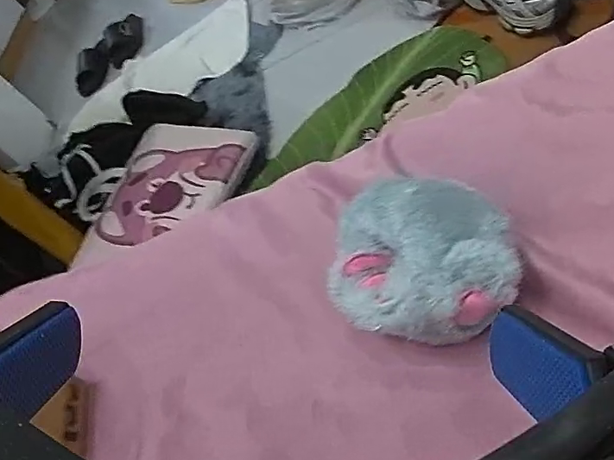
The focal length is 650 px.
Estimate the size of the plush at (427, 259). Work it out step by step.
Actual size ~ 7.6 cm
Edge pixels: (411, 341), (444, 180)
Apparent size = sqrt((444 - 411)**2 + (341 - 180)**2) = 164 px
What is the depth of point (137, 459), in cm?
36.9
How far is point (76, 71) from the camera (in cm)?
212.3
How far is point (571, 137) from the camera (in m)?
0.32
